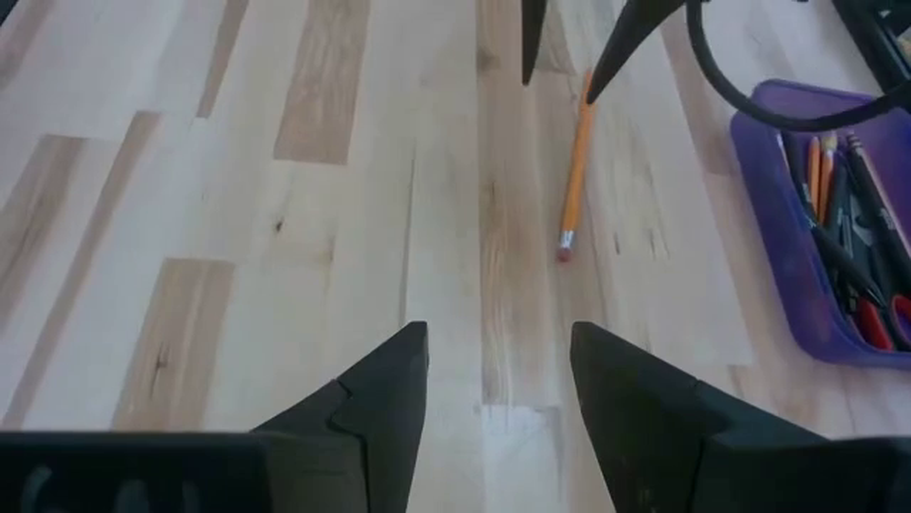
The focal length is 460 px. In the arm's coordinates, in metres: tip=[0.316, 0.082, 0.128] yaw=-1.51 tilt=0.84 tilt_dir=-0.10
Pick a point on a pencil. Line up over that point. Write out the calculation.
Pencil: pixel (580, 154)
Spot straight below the gripper: (429, 423)
Error right in the picture ≈ 0.103 m
Error up in the picture ≈ 0.187 m
Picture right, in the arm's axes = (cos(yaw), sin(yaw)) = (cos(-1.51), sin(-1.51)) = (0.061, -0.998)
Picture up, in the arm's axes = (-sin(yaw), cos(yaw)) = (0.998, 0.061)
Move = error right * picture right + error up * picture up = 0.103 * (0.061, -0.998) + 0.187 * (0.998, 0.061) = (0.193, -0.091) m
Goal = tip + move = (0.316, 0.082) + (0.193, -0.091) = (0.509, -0.009) m
Length of the move = sqrt(0.193^2 + (-0.091)^2) = 0.213 m
Lined up already (within 0.02 m)? 0.213 >= 0.02, so no
